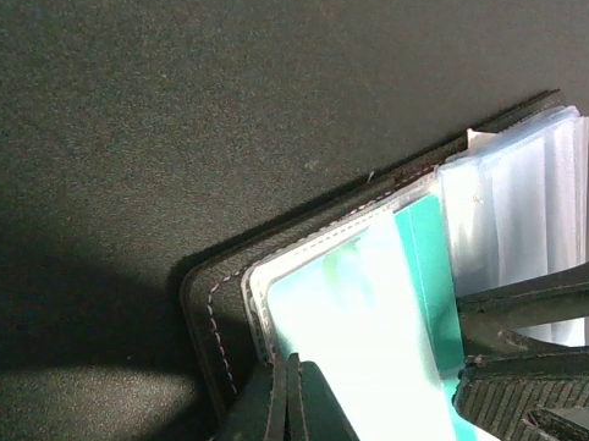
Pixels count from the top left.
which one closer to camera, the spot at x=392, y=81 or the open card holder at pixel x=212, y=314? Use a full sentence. Of the spot at x=392, y=81 and the open card holder at pixel x=212, y=314, the shallower in depth is the open card holder at pixel x=212, y=314.
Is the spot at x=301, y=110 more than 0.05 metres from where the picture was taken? Yes.
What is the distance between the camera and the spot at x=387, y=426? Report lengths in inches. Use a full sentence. The estimated depth of the spot at x=387, y=426 from the camera is 4.7 inches.
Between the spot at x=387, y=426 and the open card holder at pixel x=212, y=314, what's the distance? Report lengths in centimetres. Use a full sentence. The real-world distance between the spot at x=387, y=426 and the open card holder at pixel x=212, y=314 is approximately 6.0 centimetres.
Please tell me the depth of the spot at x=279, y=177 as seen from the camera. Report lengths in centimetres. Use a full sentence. Measured from the camera, the spot at x=279, y=177 is 9.7 centimetres away.
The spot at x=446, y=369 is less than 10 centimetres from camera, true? No.
